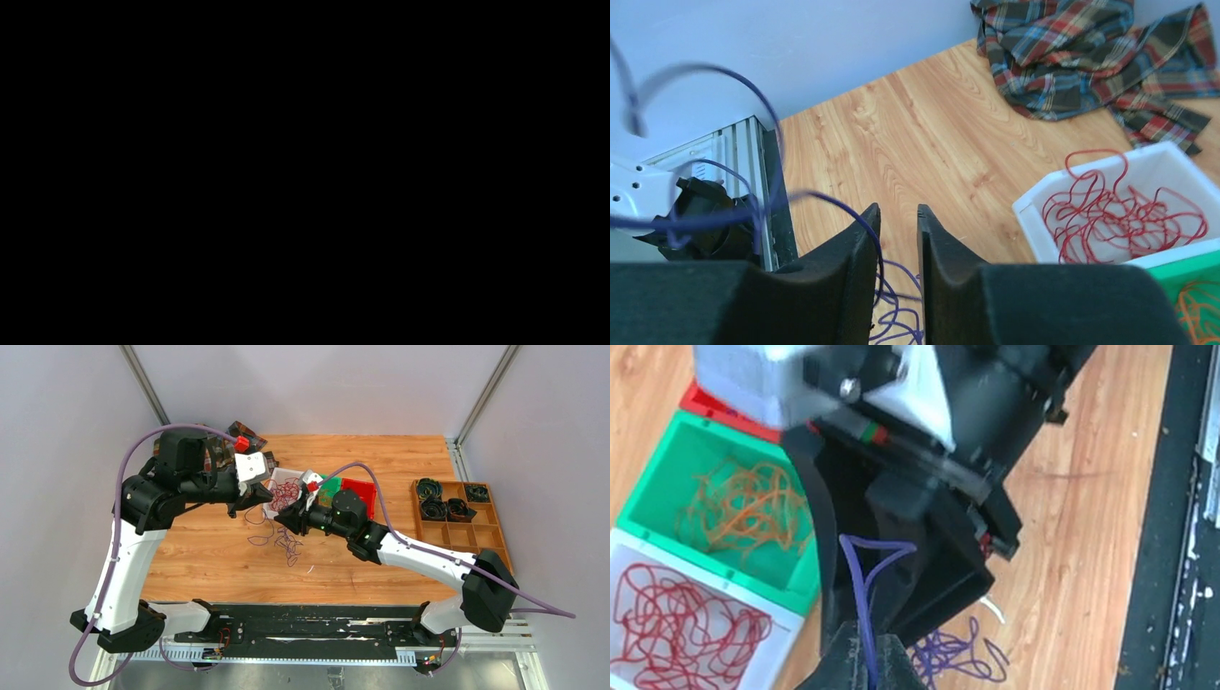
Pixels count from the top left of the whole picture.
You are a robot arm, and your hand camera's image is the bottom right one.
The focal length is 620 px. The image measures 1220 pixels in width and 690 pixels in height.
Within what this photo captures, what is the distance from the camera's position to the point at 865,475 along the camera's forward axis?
24.0cm

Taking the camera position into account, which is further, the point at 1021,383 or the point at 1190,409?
the point at 1190,409

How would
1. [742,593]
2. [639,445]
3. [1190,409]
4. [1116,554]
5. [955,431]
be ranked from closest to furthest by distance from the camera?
[955,431] → [742,593] → [1116,554] → [1190,409] → [639,445]

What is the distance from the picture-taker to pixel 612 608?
514 millimetres

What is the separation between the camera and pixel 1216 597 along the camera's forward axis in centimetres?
52.0

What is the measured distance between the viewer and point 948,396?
0.229 meters

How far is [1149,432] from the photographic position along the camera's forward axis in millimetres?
572

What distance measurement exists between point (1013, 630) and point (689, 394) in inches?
14.11

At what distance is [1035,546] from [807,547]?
201 mm

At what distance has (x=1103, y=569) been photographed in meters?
0.540

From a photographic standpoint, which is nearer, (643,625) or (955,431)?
(955,431)

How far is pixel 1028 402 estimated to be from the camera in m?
0.240

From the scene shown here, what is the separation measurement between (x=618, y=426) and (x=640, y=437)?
32 mm

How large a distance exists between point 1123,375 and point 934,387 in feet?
1.441

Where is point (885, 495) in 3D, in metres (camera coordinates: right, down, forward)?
(-0.010, -0.007, 0.208)

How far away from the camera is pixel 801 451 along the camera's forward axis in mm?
222

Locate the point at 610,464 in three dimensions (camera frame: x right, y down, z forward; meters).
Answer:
(-0.323, -0.056, 0.640)
